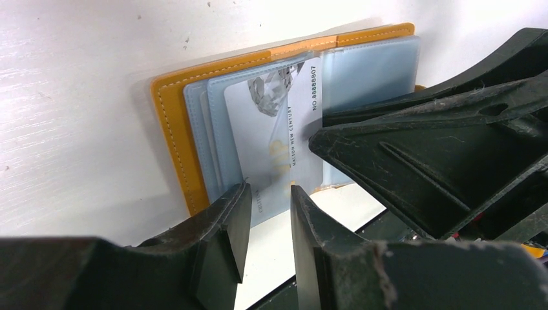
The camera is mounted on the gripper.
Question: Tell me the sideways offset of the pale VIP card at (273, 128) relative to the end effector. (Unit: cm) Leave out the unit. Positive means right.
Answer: +0.2

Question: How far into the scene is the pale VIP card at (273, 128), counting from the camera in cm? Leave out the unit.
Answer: 14.4

